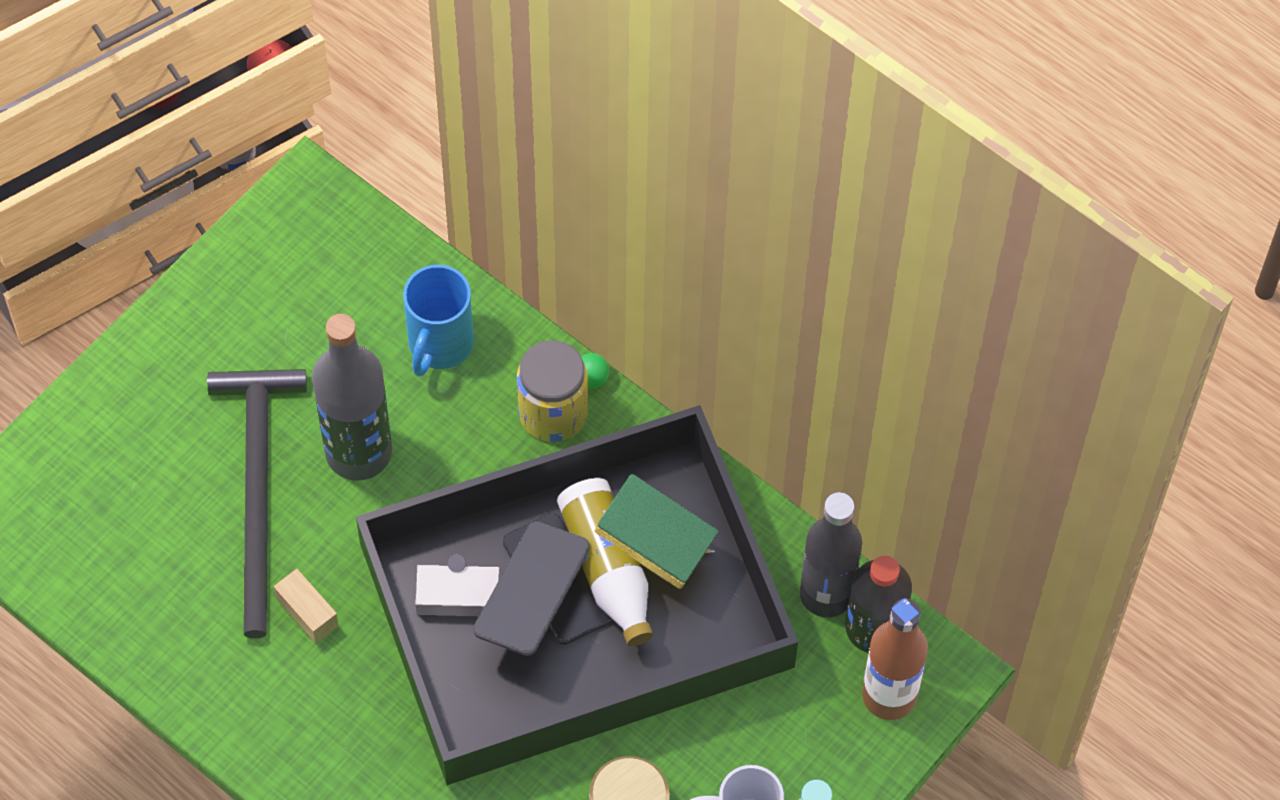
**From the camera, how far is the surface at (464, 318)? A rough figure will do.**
Its depth is about 3.9 m.

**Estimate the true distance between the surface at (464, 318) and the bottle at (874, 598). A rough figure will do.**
Close to 0.6 m.

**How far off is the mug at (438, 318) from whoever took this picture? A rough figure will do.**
4.0 m, roughly.

